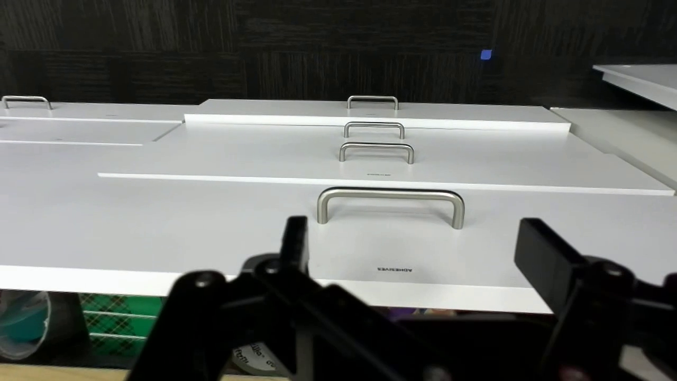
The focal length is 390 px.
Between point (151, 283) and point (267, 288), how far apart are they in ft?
0.551

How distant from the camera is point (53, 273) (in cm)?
24.3

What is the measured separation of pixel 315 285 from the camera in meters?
0.103

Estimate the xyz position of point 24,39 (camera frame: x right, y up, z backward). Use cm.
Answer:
(-81.5, 39.1, -100.0)

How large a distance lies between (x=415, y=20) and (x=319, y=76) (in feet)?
0.882

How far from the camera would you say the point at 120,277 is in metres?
0.241

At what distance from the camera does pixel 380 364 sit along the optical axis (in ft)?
0.239

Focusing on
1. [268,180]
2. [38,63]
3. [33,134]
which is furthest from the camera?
[38,63]

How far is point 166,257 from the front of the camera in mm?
252

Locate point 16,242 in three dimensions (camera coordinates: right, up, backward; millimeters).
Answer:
(-226, -35, -270)

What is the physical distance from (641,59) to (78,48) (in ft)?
4.600

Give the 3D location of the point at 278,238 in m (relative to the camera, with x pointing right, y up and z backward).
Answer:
(-0.044, -0.033, -0.276)

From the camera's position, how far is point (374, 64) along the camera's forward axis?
975mm

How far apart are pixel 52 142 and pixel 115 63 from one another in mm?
424

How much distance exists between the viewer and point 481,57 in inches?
37.50

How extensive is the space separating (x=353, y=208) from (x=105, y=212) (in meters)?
0.198

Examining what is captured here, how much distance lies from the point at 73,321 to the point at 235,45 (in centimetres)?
81.2

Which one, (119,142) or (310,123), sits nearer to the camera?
(119,142)

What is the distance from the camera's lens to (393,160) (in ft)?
1.935

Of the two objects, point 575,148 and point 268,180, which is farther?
point 575,148

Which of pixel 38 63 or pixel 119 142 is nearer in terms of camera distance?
pixel 119 142

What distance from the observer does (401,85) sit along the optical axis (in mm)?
992

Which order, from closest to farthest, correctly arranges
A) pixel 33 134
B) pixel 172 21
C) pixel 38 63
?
pixel 33 134, pixel 172 21, pixel 38 63
